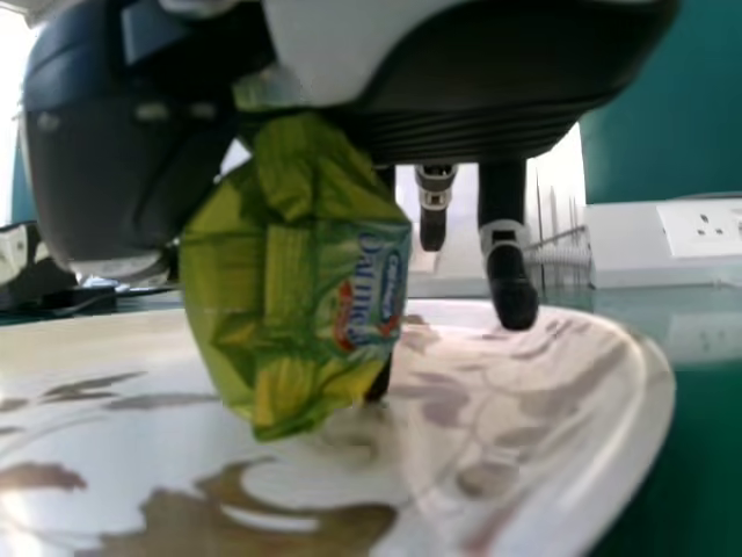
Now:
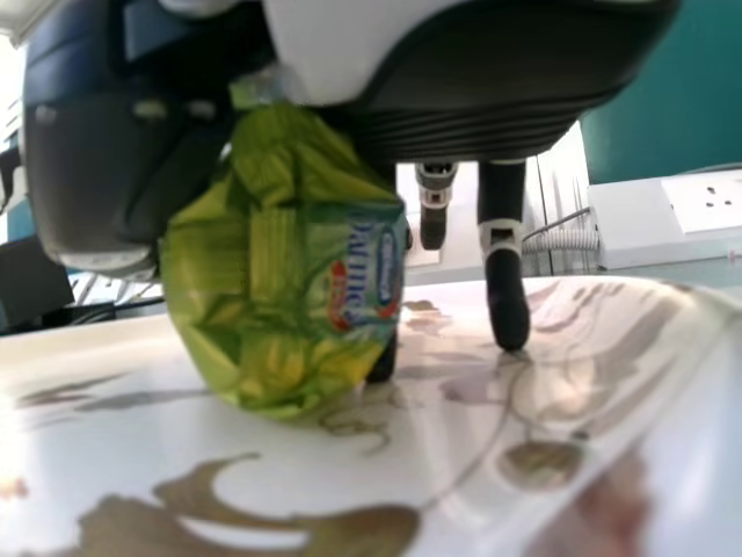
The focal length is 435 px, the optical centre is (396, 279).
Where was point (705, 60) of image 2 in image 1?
[688, 121]
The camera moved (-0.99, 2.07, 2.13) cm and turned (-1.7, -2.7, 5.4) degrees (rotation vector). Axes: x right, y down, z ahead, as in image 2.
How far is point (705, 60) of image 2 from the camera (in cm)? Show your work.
Same point in image 1: (688, 121)
Lens distortion: too large to triangulate
Depth ≈ 43.1 cm
